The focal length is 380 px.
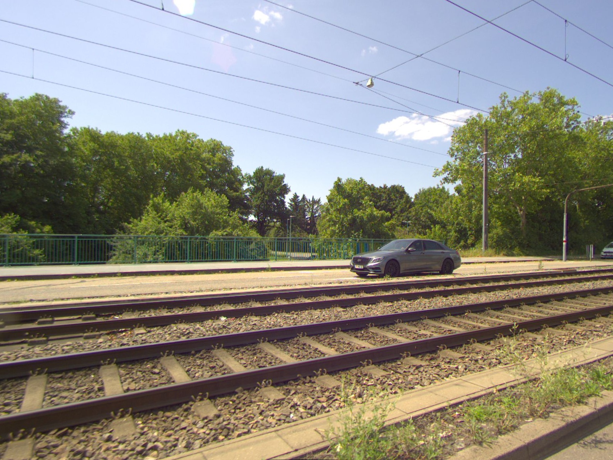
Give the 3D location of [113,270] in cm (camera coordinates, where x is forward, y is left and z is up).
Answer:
(1457, 740, -150)

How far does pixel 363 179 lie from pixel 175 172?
4745cm

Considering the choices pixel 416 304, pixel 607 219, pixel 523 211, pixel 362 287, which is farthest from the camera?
pixel 607 219

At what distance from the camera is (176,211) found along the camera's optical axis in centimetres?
3999

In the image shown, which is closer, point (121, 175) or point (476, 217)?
point (476, 217)

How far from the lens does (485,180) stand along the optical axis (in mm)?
36709

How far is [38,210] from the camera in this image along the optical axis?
41618 millimetres

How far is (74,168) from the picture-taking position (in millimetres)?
46429

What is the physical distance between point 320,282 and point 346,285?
0.74m

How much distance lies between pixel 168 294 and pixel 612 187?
170ft

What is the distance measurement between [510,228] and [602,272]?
79.3 ft

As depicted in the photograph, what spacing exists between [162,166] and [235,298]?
61002mm

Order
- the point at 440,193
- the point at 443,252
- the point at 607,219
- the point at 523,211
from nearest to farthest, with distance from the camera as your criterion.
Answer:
the point at 443,252 < the point at 523,211 < the point at 607,219 < the point at 440,193

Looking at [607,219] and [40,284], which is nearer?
[40,284]

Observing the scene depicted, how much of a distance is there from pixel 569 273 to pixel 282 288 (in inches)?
516

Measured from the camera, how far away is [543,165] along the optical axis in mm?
39379

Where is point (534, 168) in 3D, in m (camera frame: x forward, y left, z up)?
(40.11, -24.38, 6.28)

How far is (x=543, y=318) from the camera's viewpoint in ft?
22.0

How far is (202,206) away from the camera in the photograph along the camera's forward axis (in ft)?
138

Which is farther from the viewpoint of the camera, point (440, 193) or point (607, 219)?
point (440, 193)

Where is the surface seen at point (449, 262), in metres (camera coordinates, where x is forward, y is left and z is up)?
(15.90, -6.05, -1.31)

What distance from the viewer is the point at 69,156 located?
51150 mm

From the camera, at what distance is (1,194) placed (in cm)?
3813
